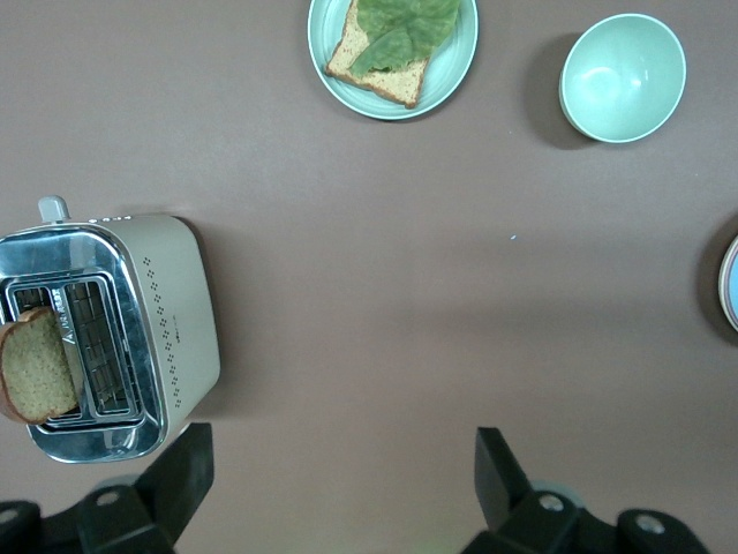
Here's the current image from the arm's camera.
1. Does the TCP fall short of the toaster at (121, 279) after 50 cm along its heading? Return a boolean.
False
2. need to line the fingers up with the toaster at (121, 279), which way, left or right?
Left.
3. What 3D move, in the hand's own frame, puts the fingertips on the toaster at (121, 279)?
Left: 23.1 cm / up: 4.1 cm / forward: 26.5 cm.
